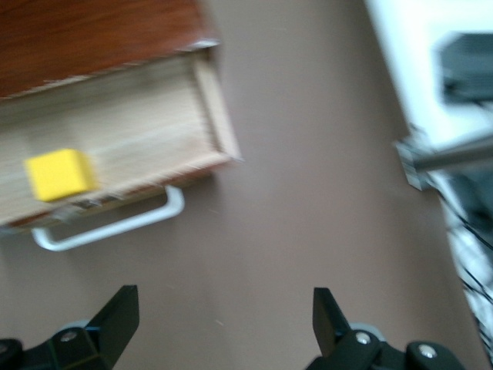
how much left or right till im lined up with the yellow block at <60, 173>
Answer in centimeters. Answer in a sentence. Compared with the fingertips, the yellow block at <60, 173> sits off to the side by 18.7 cm to the left.
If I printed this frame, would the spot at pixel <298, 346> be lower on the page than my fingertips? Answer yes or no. Yes.
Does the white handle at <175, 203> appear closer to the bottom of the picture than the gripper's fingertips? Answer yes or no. No.
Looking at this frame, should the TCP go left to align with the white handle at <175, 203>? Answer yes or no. Yes.
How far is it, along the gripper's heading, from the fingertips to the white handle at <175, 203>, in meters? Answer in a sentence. Looking down the gripper's axis, the fingertips are behind the white handle at <175, 203> by 0.205 m.
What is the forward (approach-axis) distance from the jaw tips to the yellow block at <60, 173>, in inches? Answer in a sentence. In the gripper's forward direction, the gap from the tips to the yellow block at <60, 173> measures 6.3 in.
